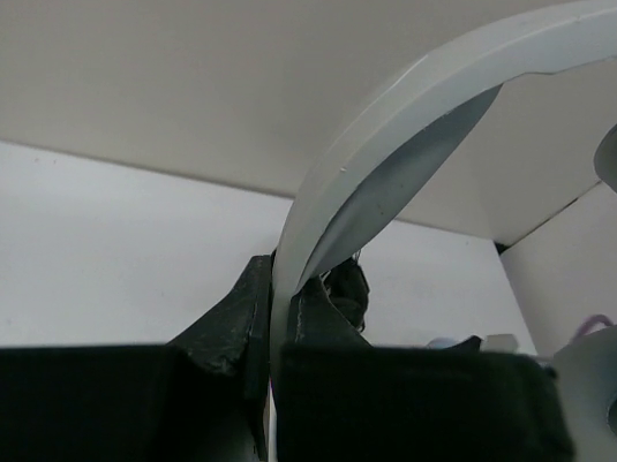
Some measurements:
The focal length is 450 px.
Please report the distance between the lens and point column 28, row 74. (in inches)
22.9 inches.
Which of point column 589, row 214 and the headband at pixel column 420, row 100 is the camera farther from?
Point column 589, row 214.
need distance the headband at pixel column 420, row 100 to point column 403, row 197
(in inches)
1.4 inches.
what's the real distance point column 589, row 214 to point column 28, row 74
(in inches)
40.4 inches.
